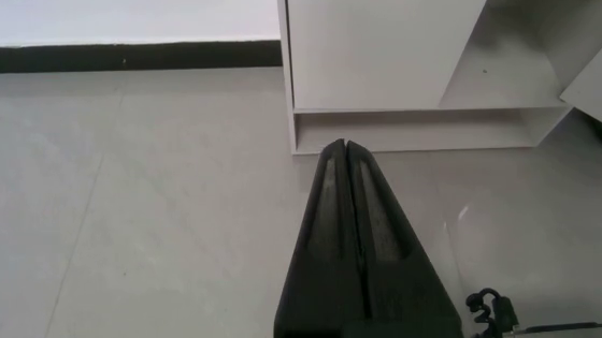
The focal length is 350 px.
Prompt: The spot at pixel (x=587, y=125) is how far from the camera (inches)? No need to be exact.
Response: The spot at pixel (x=587, y=125) sits about 30 inches away.

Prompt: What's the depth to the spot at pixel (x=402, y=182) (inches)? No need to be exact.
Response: The camera is 28 inches from the spot at pixel (x=402, y=182).

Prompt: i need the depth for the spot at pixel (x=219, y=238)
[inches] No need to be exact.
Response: The spot at pixel (x=219, y=238) sits about 25 inches away.

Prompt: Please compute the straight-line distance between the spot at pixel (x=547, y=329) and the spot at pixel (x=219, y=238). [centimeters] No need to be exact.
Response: 59 centimeters

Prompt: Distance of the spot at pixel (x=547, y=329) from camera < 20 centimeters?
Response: nope

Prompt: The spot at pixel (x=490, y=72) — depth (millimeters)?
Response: About 647 millimeters.

